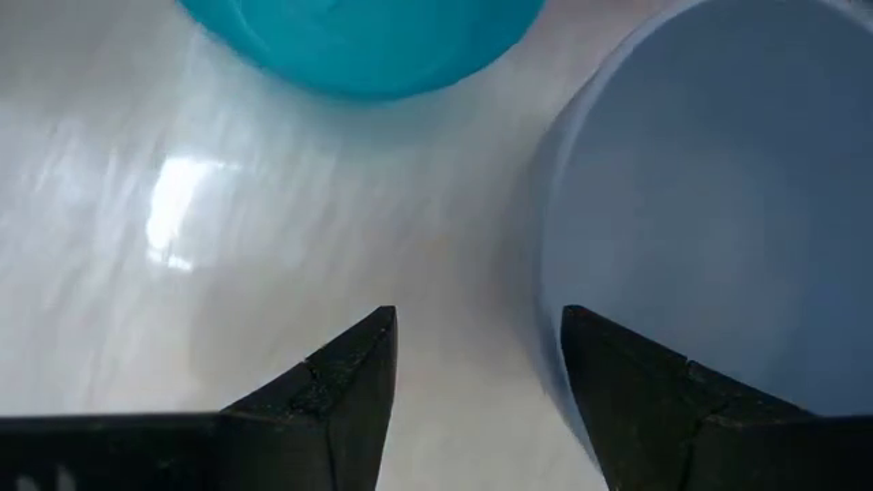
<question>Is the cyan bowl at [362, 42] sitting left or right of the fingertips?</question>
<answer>left</answer>
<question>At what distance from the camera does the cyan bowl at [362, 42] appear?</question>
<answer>16.0 centimeters</answer>
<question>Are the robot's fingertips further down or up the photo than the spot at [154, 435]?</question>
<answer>up</answer>
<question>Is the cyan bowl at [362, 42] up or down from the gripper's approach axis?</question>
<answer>up</answer>
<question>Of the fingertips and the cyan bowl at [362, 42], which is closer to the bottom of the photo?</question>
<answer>the fingertips</answer>
